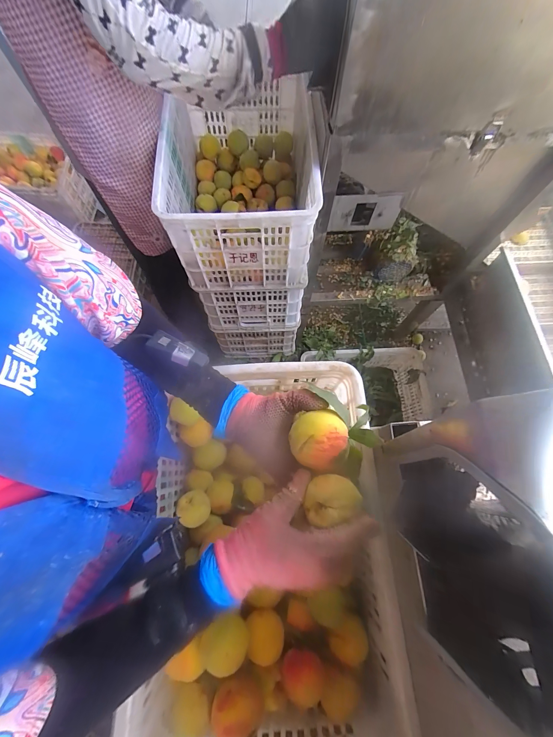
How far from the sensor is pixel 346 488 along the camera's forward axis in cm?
30.9

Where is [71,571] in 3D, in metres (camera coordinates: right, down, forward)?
(-0.151, 0.149, 0.211)

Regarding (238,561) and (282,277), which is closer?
(238,561)

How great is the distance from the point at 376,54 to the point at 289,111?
0.431 metres

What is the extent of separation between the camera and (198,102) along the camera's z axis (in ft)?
1.770

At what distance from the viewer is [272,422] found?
0.359m

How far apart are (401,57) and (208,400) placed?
25.08 inches

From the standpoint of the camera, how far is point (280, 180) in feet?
2.834

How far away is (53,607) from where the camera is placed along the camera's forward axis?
210 millimetres

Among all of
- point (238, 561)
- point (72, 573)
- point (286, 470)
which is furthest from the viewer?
point (286, 470)

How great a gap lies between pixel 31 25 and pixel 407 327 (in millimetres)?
1496

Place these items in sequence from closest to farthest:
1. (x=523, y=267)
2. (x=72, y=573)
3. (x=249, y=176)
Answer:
(x=72, y=573) < (x=249, y=176) < (x=523, y=267)

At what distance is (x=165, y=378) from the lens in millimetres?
357

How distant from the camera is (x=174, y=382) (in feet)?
1.178

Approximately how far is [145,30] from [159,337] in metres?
0.465

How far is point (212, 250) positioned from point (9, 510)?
2.057 ft

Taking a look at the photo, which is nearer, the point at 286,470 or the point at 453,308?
the point at 286,470

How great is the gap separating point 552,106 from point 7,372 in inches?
38.24

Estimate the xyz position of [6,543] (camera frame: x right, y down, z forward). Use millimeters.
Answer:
(-156, 101, 167)

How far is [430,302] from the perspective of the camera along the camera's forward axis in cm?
129.1

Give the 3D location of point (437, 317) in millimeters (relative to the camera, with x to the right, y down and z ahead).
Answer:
(867, -275, 1547)

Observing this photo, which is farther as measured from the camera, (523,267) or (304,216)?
(523,267)

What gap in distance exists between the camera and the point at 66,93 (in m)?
0.553
